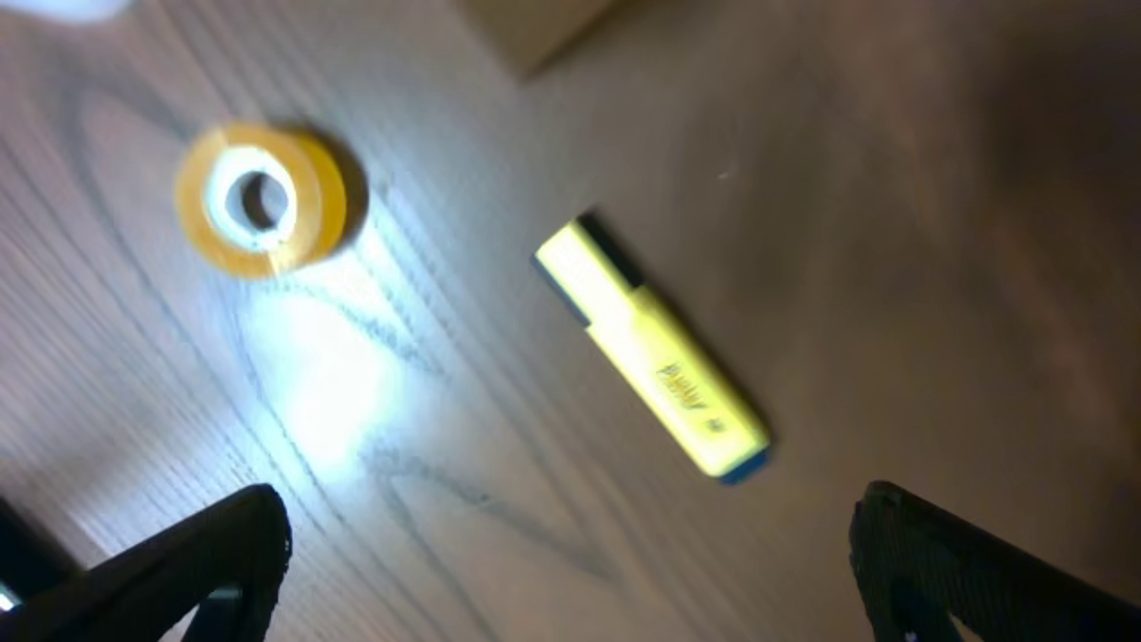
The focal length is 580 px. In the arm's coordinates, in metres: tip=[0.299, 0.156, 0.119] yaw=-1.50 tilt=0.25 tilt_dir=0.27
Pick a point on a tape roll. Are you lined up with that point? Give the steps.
Tape roll: at (259, 248)
Going straight down, the gripper lands at: (583, 346)
Offset right in the image ≈ -0.118 m
Offset up in the image ≈ 0.038 m
Image right, in the arm's axes = (cos(yaw), sin(yaw)) = (cos(-1.50), sin(-1.50)) = (0.071, -0.997)
Image up, in the arm's axes = (-sin(yaw), cos(yaw)) = (0.997, 0.071)
Move = offset right × image right + offset up × image up = -0.118 × (0.071, -0.997) + 0.038 × (0.997, 0.071) = (0.030, 0.120) m
New position = tip + move = (0.299, 0.156) + (0.030, 0.120) = (0.329, 0.276) m
Length of the move = √(0.030² + 0.120²) = 0.124 m
Lined up (within 0.02 m)? 0.124 ≥ 0.02, so no
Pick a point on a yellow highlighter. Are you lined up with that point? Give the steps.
Yellow highlighter: at (635, 330)
Going straight down, the gripper lands at: (583, 346)
Offset right in the image ≈ 0.019 m
Offset up in the image ≈ 0.010 m
Image right, in the arm's axes = (cos(yaw), sin(yaw)) = (cos(-1.50), sin(-1.50)) = (0.071, -0.997)
Image up, in the arm's axes = (-sin(yaw), cos(yaw)) = (0.997, 0.071)
Move = offset right × image right + offset up × image up = 0.019 × (0.071, -0.997) + 0.010 × (0.997, 0.071) = (0.011, -0.018) m
New position = tip + move = (0.299, 0.156) + (0.011, -0.018) = (0.310, 0.138) m
Length of the move = √(0.011² + (-0.018)²) = 0.021 m
Lined up (within 0.02 m)? 0.021 ≥ 0.02, so no
